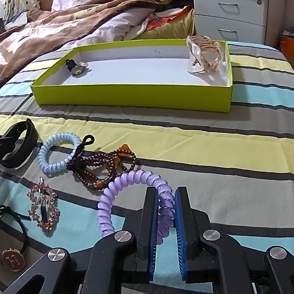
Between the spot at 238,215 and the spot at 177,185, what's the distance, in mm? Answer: 54 millimeters.
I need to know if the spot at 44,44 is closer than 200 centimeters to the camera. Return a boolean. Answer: True
